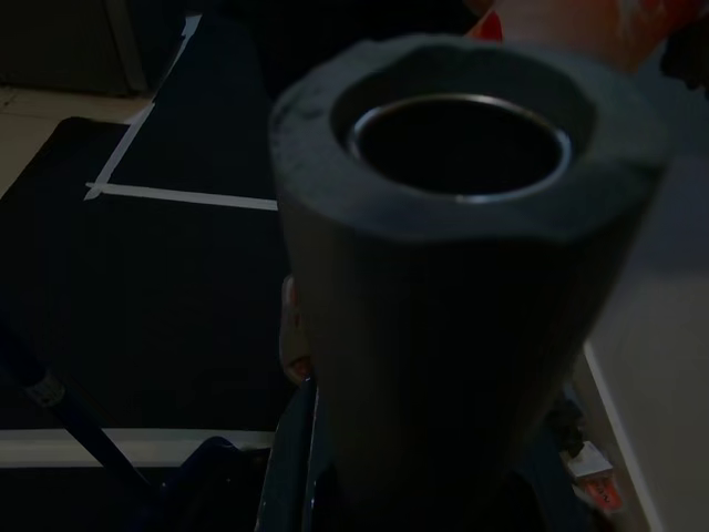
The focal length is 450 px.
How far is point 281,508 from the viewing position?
2.43 inches

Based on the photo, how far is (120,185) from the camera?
104.3 centimetres

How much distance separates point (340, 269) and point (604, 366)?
0.848 meters

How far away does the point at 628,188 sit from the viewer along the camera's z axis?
0.043m

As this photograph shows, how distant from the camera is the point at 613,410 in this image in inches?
28.36

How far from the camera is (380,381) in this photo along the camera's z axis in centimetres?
5.0

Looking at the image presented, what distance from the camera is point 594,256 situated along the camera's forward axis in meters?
0.043

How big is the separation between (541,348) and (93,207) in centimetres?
113.0

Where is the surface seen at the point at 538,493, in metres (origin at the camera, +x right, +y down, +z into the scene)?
(0.027, 0.034, 0.065)

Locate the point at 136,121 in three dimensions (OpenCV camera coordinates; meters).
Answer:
(-0.593, -0.370, 1.202)

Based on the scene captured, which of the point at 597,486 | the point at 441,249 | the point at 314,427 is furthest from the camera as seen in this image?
the point at 597,486

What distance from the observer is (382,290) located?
0.042 meters

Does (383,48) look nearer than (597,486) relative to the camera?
Yes

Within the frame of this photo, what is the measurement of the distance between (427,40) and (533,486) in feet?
0.207

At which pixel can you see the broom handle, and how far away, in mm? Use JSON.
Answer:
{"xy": [464, 278], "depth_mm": 41}

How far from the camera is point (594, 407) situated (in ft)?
2.461

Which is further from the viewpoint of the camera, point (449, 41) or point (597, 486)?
point (597, 486)
